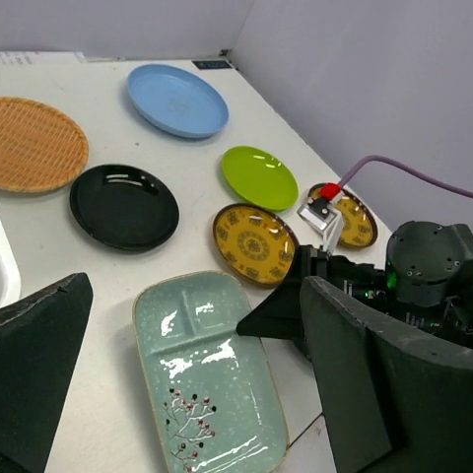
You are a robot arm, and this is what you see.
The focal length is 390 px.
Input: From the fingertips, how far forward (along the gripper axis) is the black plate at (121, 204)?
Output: about 29.9 centimetres
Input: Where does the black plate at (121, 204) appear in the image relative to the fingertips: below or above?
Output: above
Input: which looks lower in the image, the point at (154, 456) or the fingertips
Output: the point at (154, 456)
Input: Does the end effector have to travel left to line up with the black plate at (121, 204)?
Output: yes
